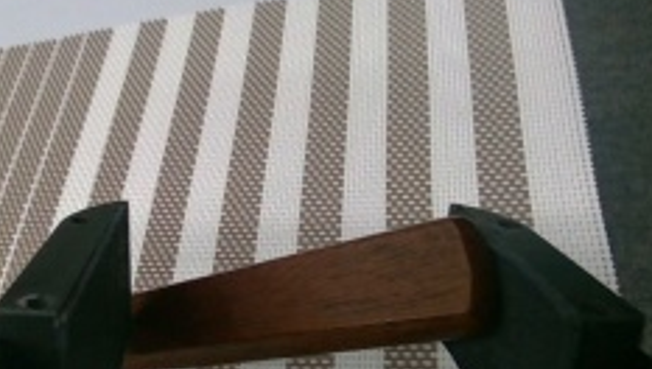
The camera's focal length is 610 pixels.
1. Let me know the depth of the striped placemat at (x=54, y=188). [cm] Use a full sentence.
Along the camera's viewing axis, the striped placemat at (x=54, y=188) is 18.6 cm out.
2. Let me check the distance from the striped placemat at (x=54, y=188) to the spot at (x=516, y=34). [cm] Use a full sentence.
The spot at (x=516, y=34) lies at a distance from the striped placemat at (x=54, y=188) of about 14.7 cm.
3. which is deeper the spot at (x=488, y=149) or the spot at (x=457, y=15)
Use a full sentence.
Of the two, the spot at (x=488, y=149) and the spot at (x=457, y=15), the farther is the spot at (x=457, y=15).
4. What's the depth to the spot at (x=104, y=104) in cm? Use a full sentence.
In this image, the depth of the spot at (x=104, y=104) is roughly 20.2 cm.
5. What's the distance from my viewpoint to the spot at (x=306, y=93) in cm? Use a full sentence.
The range from the camera to the spot at (x=306, y=93) is 18.8 cm.
6. Give an estimate of the distance between the spot at (x=104, y=104) and the spot at (x=544, y=34). [cm] Use a full sentence.
The actual distance between the spot at (x=104, y=104) and the spot at (x=544, y=34) is close to 13.8 cm.
